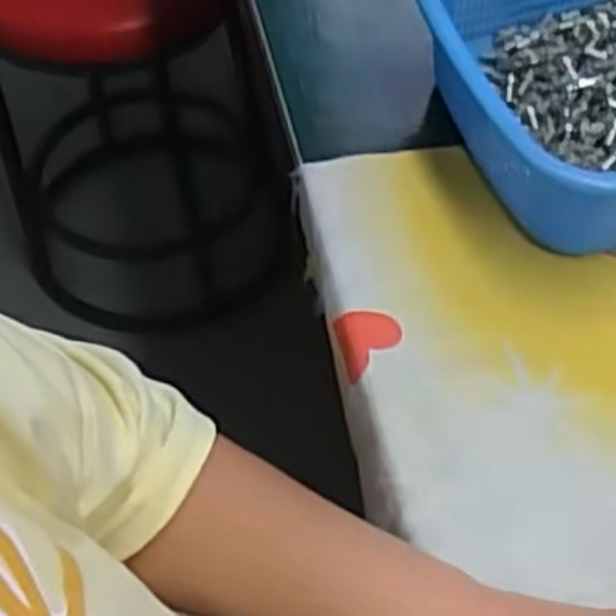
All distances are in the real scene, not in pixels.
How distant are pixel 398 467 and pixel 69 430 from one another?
0.503 feet

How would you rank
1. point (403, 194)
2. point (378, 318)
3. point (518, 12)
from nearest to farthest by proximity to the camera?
point (378, 318) → point (403, 194) → point (518, 12)

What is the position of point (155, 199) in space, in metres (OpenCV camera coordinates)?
(-0.230, -0.162, 1.565)

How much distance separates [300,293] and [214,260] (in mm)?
153

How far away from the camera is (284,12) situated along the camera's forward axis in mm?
643

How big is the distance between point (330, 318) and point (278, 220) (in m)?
0.980

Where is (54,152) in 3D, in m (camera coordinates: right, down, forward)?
(-0.392, -0.236, 1.623)

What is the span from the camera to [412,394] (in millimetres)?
453

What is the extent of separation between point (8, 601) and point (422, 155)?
35.4cm

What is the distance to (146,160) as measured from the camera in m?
1.630

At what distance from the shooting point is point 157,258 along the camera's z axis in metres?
1.497

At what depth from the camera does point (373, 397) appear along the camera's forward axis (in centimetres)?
45.5

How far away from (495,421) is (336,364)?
8.8 cm

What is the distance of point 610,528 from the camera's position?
0.407 m

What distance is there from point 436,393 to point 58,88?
4.058ft

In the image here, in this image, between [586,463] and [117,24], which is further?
[117,24]

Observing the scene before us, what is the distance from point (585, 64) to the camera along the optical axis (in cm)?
56.5

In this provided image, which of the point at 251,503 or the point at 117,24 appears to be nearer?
the point at 251,503

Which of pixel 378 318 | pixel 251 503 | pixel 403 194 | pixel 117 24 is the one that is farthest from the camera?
pixel 117 24

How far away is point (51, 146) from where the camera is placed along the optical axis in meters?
1.612

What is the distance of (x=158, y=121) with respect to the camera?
5.411 feet

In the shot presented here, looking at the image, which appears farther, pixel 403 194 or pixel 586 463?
pixel 403 194

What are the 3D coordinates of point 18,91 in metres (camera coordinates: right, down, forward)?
(-0.420, -0.310, 1.542)
